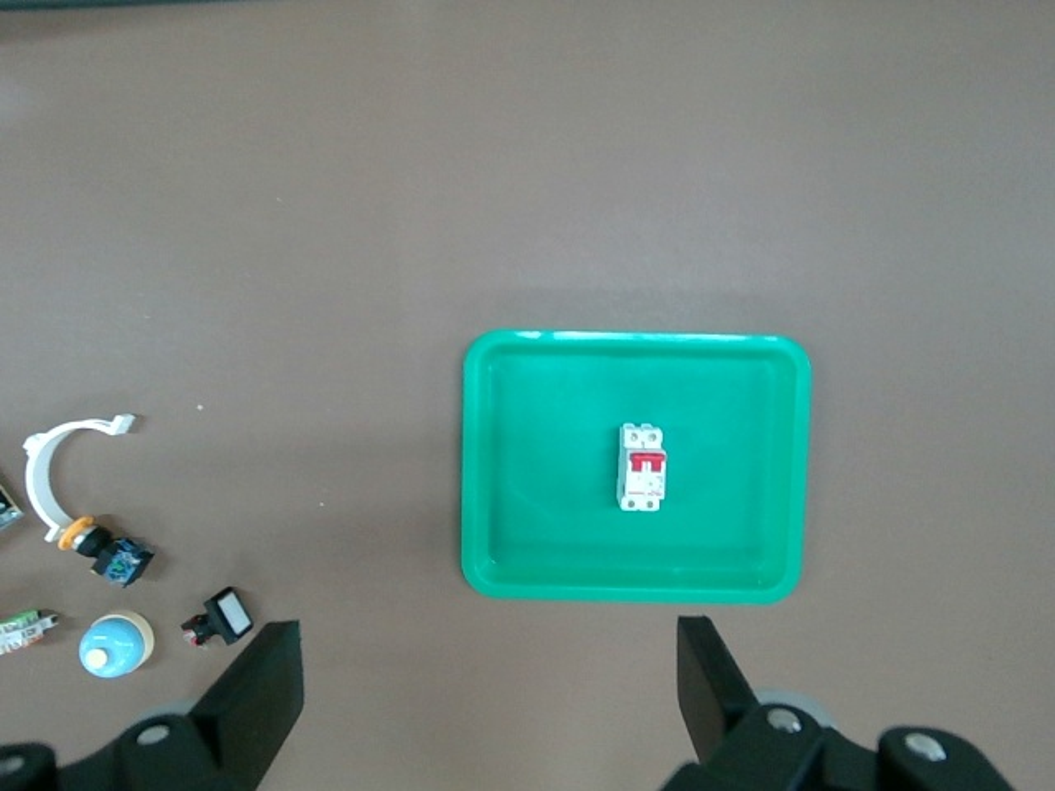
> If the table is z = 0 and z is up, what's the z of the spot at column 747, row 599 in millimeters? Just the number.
27
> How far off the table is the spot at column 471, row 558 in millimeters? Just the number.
26
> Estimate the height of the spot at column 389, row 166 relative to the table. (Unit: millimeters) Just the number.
0
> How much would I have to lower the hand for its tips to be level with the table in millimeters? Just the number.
478
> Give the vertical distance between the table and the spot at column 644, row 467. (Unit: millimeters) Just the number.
63
